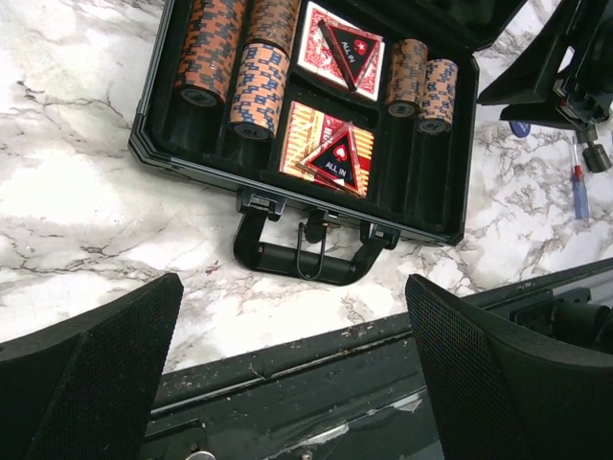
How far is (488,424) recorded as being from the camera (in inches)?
3.29

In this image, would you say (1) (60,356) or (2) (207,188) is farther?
(2) (207,188)

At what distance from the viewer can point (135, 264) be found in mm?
284

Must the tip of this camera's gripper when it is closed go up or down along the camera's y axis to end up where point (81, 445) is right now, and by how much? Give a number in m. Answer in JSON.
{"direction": "down", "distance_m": 0.030}

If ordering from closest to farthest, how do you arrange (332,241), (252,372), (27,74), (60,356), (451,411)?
(60,356), (451,411), (27,74), (252,372), (332,241)

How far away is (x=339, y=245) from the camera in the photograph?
1.223ft

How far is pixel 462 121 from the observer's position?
0.41 metres

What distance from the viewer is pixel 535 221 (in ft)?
1.78

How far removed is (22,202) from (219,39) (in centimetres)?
18.0

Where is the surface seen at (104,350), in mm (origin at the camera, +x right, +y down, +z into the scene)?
(-52, 30, 95)

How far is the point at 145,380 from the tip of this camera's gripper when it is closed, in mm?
62

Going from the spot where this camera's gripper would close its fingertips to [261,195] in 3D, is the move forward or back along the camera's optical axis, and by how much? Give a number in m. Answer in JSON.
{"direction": "forward", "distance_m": 0.139}

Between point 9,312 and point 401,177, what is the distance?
1.138 ft

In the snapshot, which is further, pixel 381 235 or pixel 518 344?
pixel 381 235

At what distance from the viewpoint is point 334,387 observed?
0.36 meters

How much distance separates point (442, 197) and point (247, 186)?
22.4cm

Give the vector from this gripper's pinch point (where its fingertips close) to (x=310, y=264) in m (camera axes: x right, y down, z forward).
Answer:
(0.008, 0.008, 0.185)

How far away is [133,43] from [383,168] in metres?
0.25

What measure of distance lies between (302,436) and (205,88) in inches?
12.11

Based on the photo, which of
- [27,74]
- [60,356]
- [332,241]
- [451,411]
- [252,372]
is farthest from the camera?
[332,241]

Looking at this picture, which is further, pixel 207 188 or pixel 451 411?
pixel 207 188

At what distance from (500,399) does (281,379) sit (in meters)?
0.29

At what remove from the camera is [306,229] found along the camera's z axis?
1.089 feet

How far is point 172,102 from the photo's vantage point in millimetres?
277

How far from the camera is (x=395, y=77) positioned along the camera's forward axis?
376mm

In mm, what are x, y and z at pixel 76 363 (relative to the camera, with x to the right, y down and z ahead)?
(-52, 29, 83)

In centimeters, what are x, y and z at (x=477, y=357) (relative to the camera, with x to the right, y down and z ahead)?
(4.0, 2.9, 8.8)
